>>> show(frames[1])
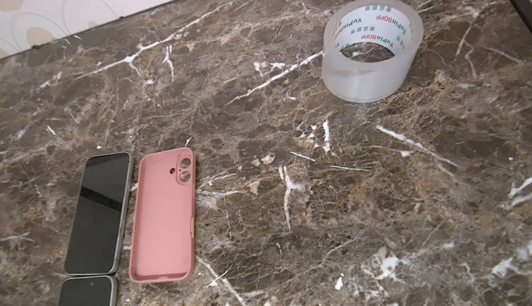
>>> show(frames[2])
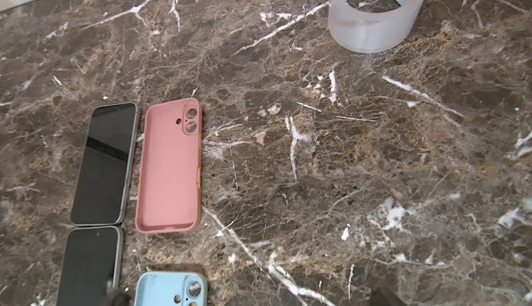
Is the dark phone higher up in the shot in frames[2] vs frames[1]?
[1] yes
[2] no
[1]
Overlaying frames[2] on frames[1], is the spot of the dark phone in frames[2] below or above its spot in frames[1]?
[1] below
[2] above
[2]
